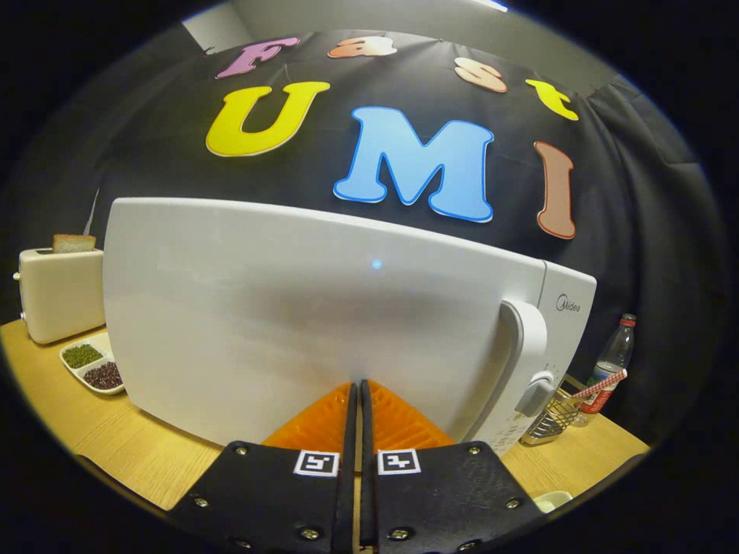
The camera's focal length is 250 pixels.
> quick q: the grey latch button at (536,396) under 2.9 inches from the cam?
nope
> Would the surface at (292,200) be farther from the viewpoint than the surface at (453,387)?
yep
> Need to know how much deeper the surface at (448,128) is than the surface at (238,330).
about 13.9 inches
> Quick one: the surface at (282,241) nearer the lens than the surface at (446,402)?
yep
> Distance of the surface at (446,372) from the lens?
about 5.3 inches
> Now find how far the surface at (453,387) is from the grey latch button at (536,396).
about 3.0 inches
